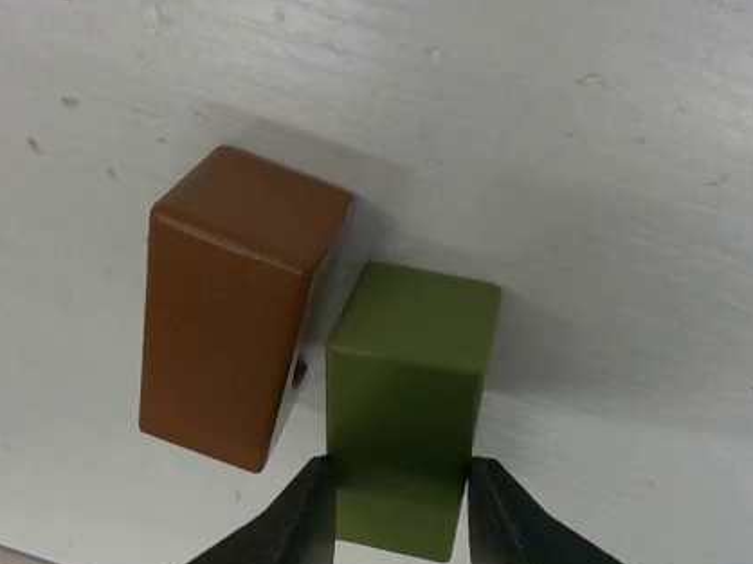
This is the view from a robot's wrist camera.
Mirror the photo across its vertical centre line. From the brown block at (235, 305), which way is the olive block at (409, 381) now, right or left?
left
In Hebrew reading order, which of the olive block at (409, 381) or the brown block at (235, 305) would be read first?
the olive block
